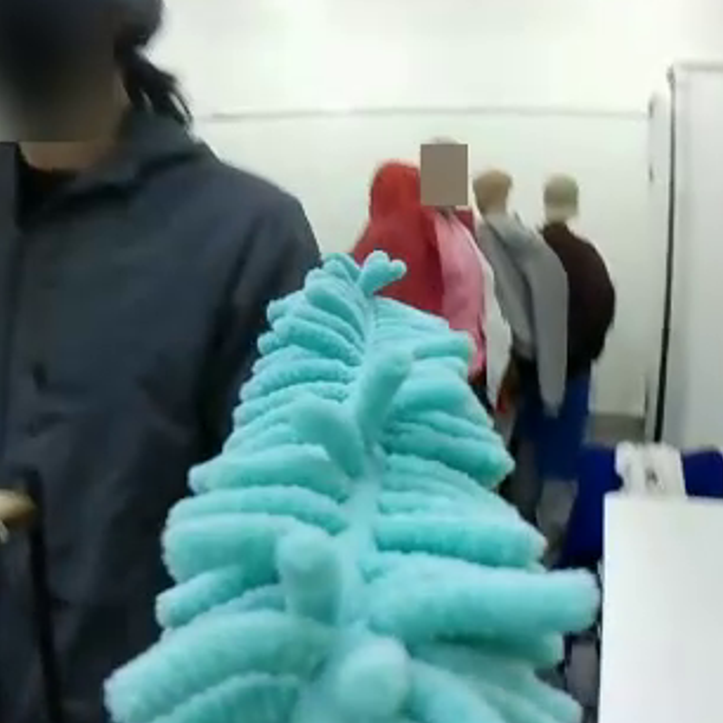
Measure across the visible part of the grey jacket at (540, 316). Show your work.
Physical size ≈ 72.9 cm
Endpoints: (507, 214), (564, 387)
Apparent size = sqrt((564 - 507)^2 + (387 - 214)^2) = 182 px
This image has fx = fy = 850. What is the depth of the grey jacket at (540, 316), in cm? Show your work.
Distance from the camera = focal length * physical size / apparent size = 850 * 72.9 / 182 = 340.5 cm
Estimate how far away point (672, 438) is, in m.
3.444
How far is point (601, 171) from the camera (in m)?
5.789
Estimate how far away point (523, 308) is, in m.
3.260
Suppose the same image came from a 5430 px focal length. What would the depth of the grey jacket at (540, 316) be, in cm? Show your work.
Distance from the camera = focal length * physical size / apparent size = 5430 * 72.9 / 182 = 2175.0 cm
